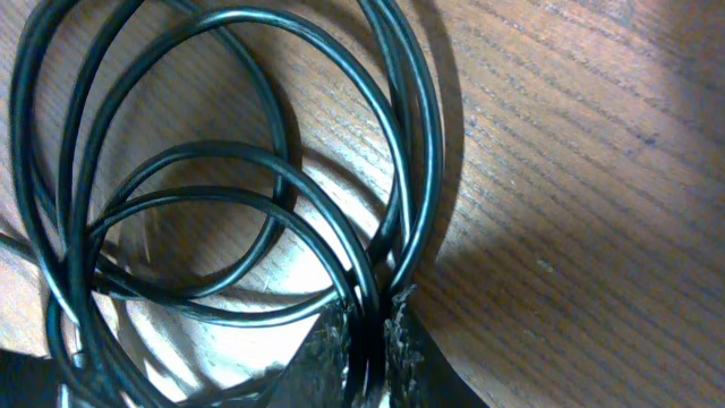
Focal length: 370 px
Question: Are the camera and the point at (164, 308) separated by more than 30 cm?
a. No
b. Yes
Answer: a.

